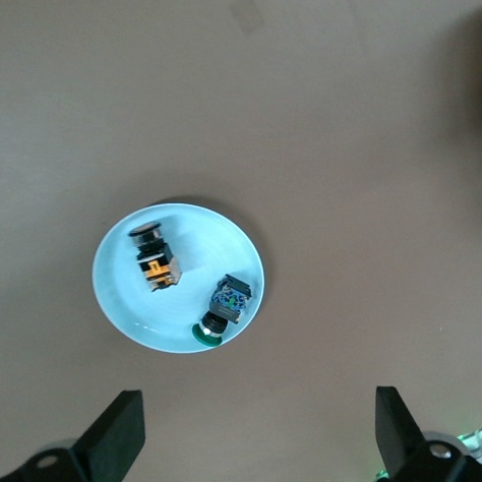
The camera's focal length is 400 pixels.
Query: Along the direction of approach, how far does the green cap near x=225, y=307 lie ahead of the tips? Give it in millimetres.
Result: 269 millimeters or so.
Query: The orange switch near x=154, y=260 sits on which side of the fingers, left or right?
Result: I'm going with left.
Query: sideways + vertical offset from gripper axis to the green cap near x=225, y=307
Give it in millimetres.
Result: The sideways and vertical offset from the gripper's axis to the green cap near x=225, y=307 is 58 millimeters to the left and 26 millimeters down.
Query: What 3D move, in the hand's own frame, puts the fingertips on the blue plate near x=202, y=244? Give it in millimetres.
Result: 83 millimeters to the left, 43 millimeters up and 277 millimeters forward in the hand's frame.
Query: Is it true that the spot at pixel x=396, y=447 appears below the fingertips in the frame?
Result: Yes.
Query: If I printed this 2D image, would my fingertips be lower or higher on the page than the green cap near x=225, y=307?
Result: In the 2D image, the fingertips appear lower than the green cap near x=225, y=307.
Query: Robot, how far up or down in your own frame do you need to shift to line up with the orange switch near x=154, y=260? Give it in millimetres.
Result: 29 millimeters up in the wrist view.
